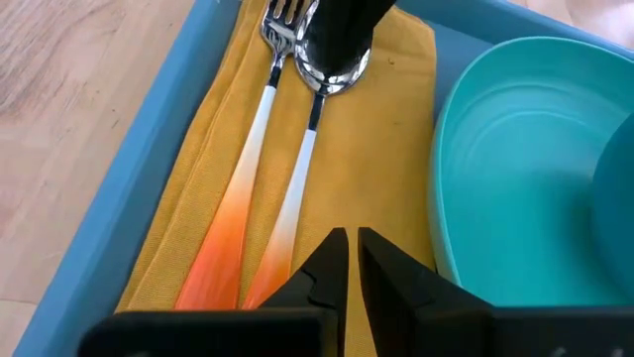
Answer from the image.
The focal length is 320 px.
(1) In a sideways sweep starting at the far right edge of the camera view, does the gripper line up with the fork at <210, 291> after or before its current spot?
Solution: After
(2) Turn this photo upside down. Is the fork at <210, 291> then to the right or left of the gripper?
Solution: Right
